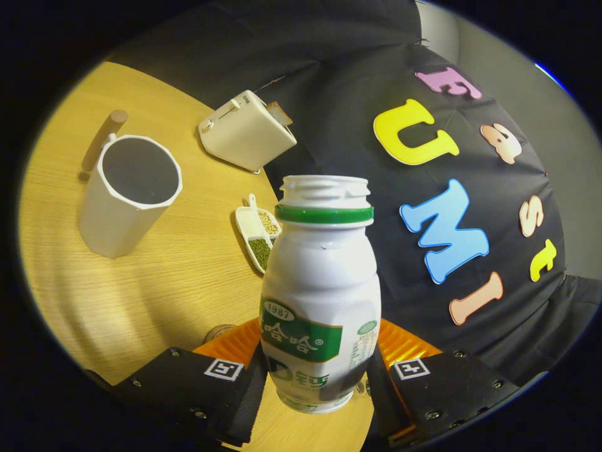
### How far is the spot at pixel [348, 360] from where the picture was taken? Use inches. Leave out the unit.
3.0

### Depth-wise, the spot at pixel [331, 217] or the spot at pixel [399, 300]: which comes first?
spot at pixel [331, 217]

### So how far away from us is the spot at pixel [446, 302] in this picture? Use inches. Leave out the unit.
23.8

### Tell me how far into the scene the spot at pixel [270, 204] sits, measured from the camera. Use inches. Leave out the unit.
26.7

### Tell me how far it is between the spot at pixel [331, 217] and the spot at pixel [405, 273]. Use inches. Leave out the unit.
28.5

